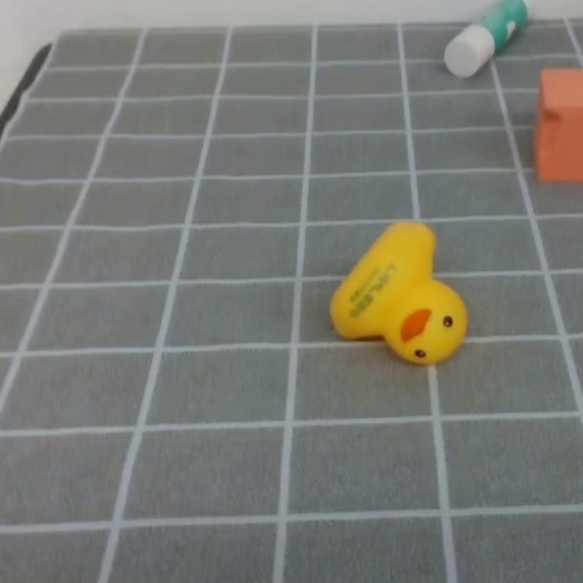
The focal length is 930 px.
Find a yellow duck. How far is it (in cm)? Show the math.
Pixel: (399, 293)
Opposite edges: (360, 261), (461, 345)
Apparent span = √((461 - 360)² + (345 - 261)²) = 131 px
Actual span ≈ 4.6 cm
Distance from the camera = focal length · actual span / apparent span = 930 · 4.6 / 131 = 32.7 cm
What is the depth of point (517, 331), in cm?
34.7
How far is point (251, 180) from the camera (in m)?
0.431
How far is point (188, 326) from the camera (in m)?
0.352
